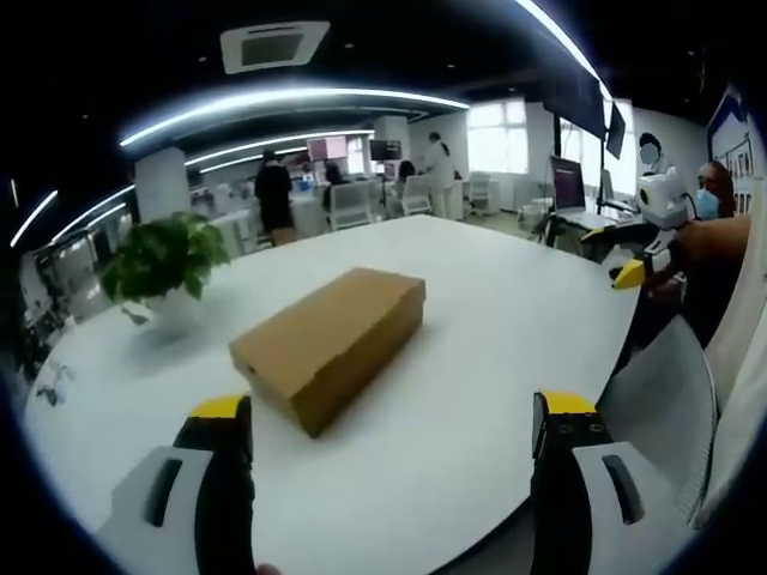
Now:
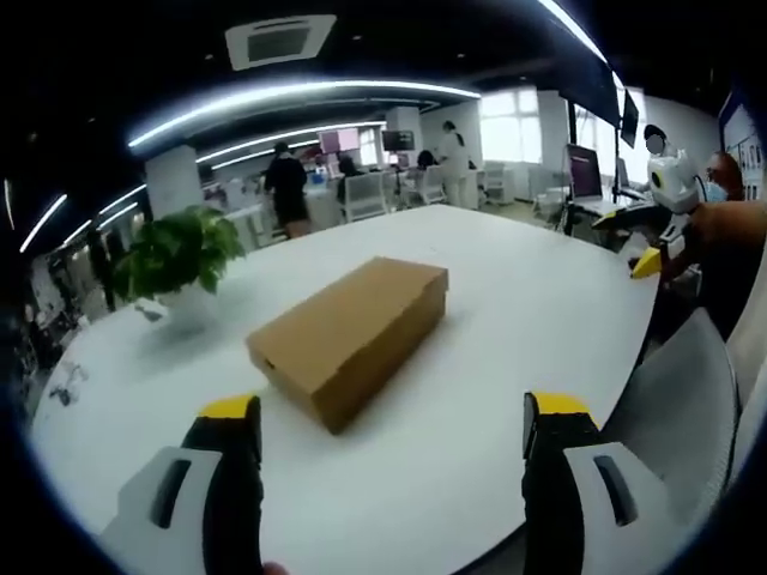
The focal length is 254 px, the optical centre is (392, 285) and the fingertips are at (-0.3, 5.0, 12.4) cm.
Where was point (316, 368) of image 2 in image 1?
[295, 373]
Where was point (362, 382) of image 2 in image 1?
[340, 387]
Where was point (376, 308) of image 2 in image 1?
[354, 317]
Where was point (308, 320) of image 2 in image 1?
[289, 327]
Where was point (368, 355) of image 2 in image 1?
[344, 361]
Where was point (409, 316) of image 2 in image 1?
[386, 325]
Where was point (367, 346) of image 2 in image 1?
[343, 353]
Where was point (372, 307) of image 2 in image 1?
[349, 315]
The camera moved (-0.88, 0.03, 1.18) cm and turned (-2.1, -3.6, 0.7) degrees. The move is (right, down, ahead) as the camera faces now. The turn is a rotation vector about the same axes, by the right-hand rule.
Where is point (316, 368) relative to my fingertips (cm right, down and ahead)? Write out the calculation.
Match in image 1: (295, 373)
Lens distortion: small
With the camera's turn undone = (295, 373) rotated by (2.1, 3.6, -0.7) degrees = (315, 362)
Parallax in y = 362 - 368 = -6 px, too small to triangulate
Estimated depth: about 24.6 cm
Right of the camera: about -8.0 cm
Down from the camera: about 8.6 cm
Offset = (right, down, depth) - fingertips = (-8.0, 8.6, 24.6) - (-0.3, 5.0, 12.4) = (-7.7, 3.6, 12.2) cm
Between the fingers? no
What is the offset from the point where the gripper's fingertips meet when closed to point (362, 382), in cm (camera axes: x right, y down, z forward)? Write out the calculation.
Match in image 1: (340, 387)
Lens distortion: small
With the camera's turn undone = (340, 387) rotated by (2.1, 3.6, -0.7) degrees = (358, 376)
Parallax in y = 376 - 382 = -6 px, too small to triangulate
Estimated depth: about 28.5 cm
Right of the camera: about -3.6 cm
Down from the camera: about 11.6 cm
Offset = (right, down, depth) - fingertips = (-3.6, 11.6, 28.5) - (-0.3, 5.0, 12.4) = (-3.3, 6.6, 16.1) cm
Between the fingers? no
